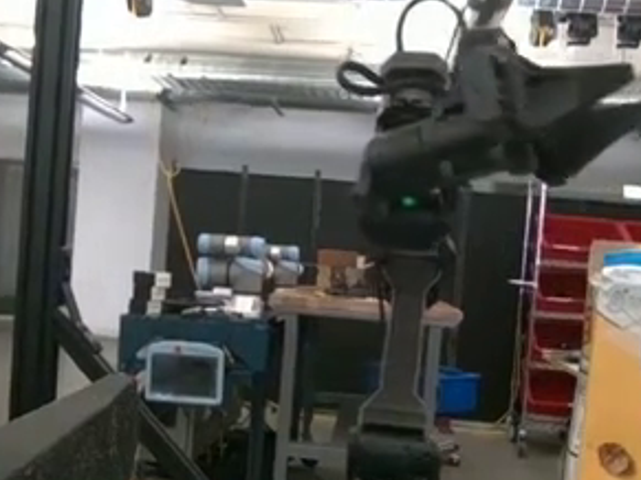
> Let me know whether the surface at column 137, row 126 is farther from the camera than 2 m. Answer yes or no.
yes
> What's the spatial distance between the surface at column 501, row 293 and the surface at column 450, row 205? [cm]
361.7
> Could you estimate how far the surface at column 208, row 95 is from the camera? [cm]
505.9
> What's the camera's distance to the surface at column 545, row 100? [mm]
480
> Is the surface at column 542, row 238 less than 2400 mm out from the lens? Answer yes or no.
no
